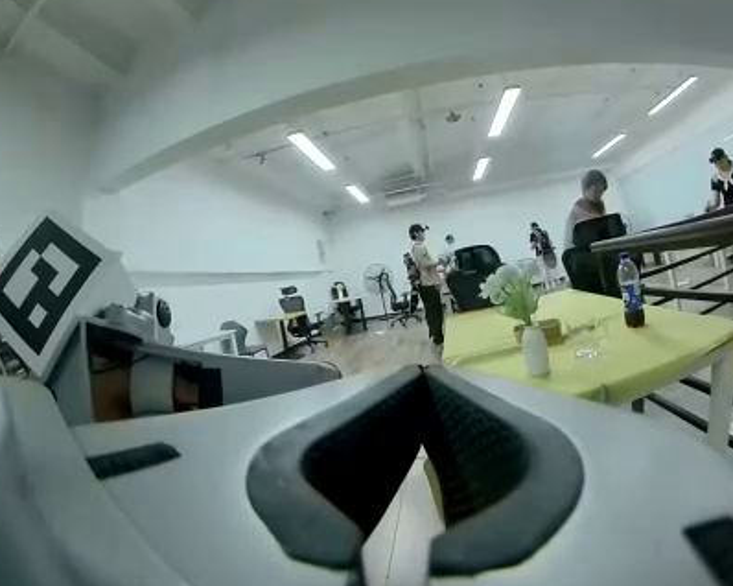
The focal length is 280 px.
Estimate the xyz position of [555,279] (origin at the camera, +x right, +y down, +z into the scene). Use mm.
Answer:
(3920, -151, 5023)

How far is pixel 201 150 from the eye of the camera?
69.09 inches

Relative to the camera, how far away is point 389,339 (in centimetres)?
483.2

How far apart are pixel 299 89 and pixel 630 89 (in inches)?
203.48

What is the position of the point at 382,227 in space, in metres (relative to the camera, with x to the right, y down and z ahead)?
(0.314, -1.380, 5.799)

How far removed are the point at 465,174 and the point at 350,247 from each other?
291.7 centimetres

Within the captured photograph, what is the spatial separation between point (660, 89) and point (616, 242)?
4.815 m

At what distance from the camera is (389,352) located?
409.2cm

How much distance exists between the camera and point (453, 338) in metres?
1.146

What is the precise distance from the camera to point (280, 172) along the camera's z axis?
4698mm

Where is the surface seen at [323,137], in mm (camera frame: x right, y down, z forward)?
(-741, -2344, 3868)

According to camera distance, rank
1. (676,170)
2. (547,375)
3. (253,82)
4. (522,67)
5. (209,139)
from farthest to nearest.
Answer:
1. (676,170)
2. (209,139)
3. (253,82)
4. (522,67)
5. (547,375)

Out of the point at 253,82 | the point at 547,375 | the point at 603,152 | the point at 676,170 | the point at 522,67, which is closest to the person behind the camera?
the point at 547,375

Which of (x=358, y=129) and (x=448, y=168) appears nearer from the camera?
(x=358, y=129)

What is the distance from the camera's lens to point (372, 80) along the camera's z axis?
1.262 meters

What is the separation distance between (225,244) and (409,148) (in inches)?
137.71

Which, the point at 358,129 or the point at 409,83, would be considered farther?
the point at 358,129

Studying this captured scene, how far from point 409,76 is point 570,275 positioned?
154.2 centimetres

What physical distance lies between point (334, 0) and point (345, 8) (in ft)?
0.405

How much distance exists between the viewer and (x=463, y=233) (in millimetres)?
5288

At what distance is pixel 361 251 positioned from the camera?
5.964m

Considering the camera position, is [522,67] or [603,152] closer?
[522,67]

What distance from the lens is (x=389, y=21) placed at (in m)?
1.134
